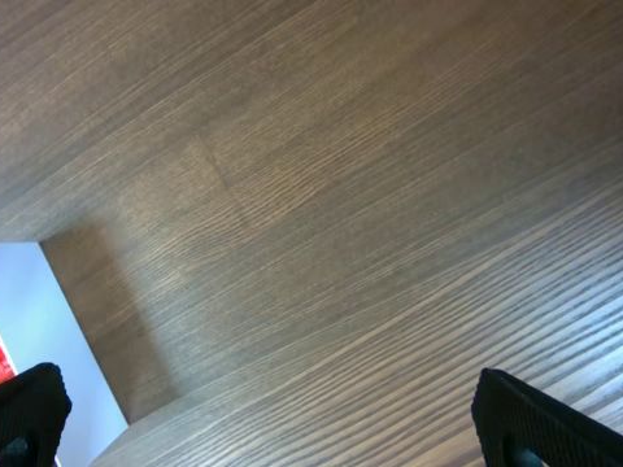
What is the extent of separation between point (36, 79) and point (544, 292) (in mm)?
478

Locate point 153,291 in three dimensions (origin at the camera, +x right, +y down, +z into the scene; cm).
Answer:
(-14.0, 5.1, 36.1)

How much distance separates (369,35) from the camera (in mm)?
355

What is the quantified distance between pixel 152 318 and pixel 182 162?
140mm

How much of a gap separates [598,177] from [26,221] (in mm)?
489

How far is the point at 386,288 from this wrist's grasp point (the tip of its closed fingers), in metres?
0.27

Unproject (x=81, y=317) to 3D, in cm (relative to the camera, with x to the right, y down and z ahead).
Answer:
(-20.9, 7.6, 36.3)

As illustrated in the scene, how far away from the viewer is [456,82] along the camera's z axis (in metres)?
0.35

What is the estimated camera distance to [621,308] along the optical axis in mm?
349

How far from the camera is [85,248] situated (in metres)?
0.36

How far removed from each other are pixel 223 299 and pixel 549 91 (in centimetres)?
31.3

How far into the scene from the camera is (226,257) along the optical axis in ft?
1.18

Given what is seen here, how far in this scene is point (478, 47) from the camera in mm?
353

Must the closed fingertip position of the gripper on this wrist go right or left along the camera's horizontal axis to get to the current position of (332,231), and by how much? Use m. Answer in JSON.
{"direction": "right", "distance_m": 0.027}

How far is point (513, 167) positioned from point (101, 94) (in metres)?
0.36

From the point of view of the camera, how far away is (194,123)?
1.181ft

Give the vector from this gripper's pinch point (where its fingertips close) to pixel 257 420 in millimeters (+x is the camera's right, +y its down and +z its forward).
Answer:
(-37, 126, 263)

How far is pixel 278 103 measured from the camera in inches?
14.08

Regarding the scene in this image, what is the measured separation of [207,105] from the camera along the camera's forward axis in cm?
35.9

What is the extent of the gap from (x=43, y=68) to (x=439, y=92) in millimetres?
354

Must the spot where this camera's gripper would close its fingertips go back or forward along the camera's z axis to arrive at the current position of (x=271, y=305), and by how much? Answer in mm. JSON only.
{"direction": "forward", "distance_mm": 263}

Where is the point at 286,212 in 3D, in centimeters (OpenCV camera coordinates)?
(-2.2, -1.8, 35.7)
